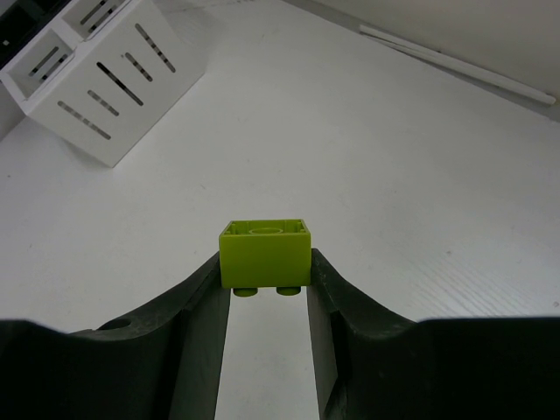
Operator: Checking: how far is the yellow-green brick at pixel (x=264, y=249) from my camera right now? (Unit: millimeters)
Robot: 120
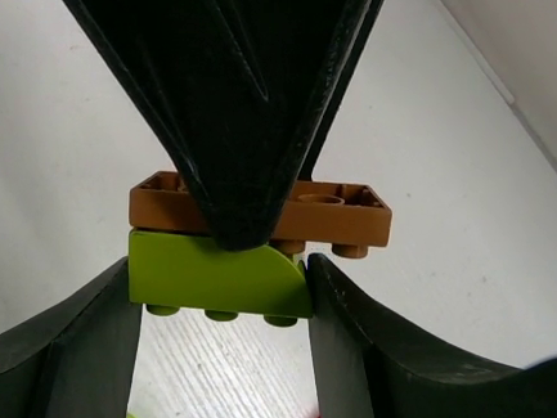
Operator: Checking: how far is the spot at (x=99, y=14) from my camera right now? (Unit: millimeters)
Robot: 89
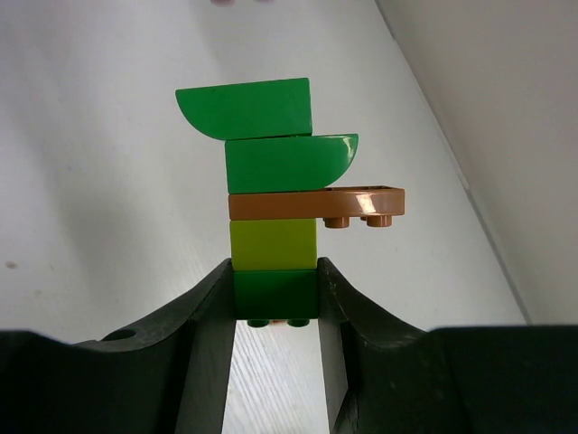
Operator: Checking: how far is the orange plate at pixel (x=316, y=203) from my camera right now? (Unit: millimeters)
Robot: 128
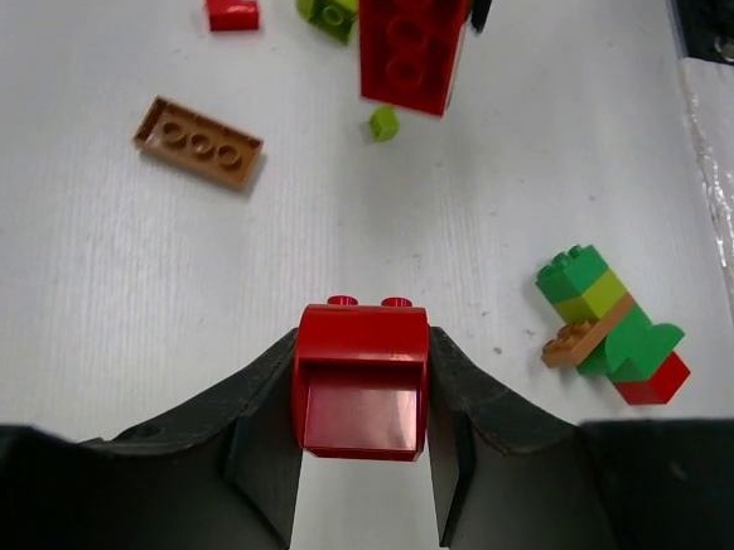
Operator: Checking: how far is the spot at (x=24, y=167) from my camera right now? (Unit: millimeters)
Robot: 268
